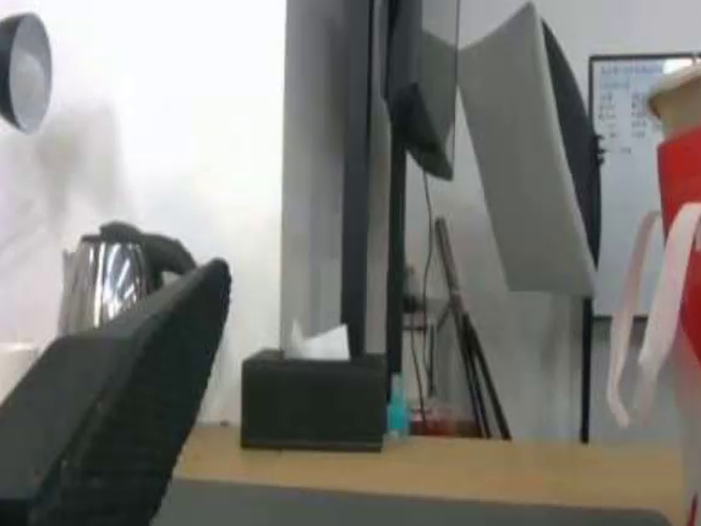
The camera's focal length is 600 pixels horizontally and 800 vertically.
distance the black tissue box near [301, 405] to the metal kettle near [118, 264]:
30.6 centimeters
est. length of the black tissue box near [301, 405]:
20.2 centimeters
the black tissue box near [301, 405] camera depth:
84.8 centimeters
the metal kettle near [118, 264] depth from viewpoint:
85.7 centimeters
